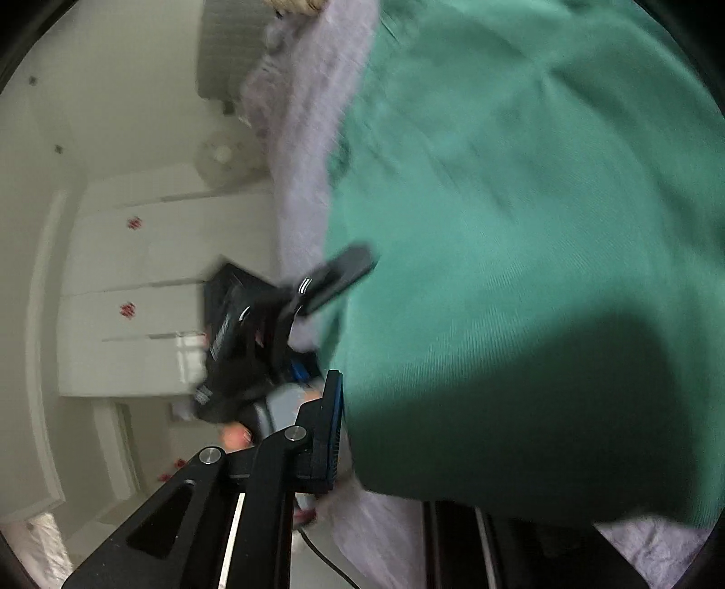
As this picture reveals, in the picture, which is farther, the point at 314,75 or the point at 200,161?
the point at 200,161

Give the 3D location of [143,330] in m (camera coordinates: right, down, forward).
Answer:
(-1.517, 0.140, 1.557)

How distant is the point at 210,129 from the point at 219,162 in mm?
307

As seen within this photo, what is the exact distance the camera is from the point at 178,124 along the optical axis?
144.3cm

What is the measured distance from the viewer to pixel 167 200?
5.817 feet

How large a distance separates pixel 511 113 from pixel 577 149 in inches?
1.36

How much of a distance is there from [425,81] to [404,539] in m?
0.358

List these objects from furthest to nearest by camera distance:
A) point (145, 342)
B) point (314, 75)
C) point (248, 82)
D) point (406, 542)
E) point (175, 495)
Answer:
point (145, 342), point (248, 82), point (314, 75), point (406, 542), point (175, 495)

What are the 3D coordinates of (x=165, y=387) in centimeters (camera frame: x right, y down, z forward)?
(-134.3, 53.2, 156.0)

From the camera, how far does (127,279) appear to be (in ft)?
5.104

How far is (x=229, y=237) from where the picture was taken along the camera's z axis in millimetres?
1938

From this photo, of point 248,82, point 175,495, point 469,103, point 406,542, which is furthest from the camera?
point 248,82

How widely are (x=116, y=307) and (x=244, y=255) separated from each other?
3.612 feet

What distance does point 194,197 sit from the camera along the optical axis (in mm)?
1867

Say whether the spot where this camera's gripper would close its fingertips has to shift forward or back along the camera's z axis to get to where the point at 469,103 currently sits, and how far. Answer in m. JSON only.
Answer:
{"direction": "back", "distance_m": 0.032}

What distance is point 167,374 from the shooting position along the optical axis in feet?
5.200

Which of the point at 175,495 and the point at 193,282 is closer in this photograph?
the point at 175,495

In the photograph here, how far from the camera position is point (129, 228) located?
161.2 cm

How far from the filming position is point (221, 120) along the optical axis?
1.574 m

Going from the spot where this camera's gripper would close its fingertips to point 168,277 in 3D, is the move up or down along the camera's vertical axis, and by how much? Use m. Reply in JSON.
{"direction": "up", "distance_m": 0.277}

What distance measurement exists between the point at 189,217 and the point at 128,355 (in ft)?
3.759

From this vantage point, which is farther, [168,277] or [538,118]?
[168,277]

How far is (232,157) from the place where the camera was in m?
1.737

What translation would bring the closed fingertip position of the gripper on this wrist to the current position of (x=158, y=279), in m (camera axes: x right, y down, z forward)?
(-1.461, -0.261, 1.537)

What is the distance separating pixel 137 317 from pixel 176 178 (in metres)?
1.191

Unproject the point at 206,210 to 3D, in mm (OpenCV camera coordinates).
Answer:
(-1209, -787, 1894)

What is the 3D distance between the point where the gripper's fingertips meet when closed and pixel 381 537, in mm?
255
